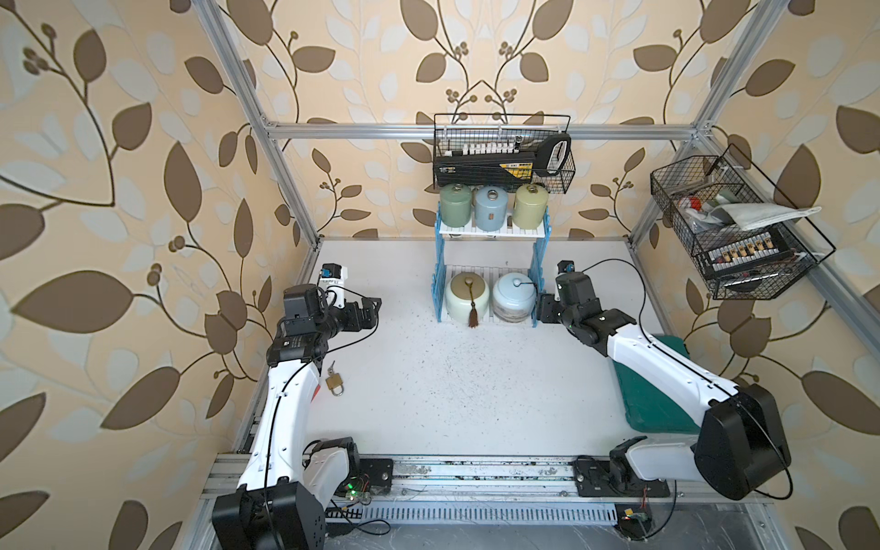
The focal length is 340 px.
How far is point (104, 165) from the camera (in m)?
0.536
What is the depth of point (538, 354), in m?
0.953
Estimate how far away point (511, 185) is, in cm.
89.8
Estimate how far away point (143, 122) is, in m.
0.609
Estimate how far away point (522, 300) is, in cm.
91.5
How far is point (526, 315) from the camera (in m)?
0.941
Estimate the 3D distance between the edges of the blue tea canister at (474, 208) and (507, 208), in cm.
8.1
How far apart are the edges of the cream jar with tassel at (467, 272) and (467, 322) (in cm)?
14.3
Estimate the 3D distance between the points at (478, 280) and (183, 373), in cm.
70.2
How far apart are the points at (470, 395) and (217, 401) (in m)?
0.595
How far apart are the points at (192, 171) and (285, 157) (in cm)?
34.3
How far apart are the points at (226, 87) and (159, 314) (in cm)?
55.8
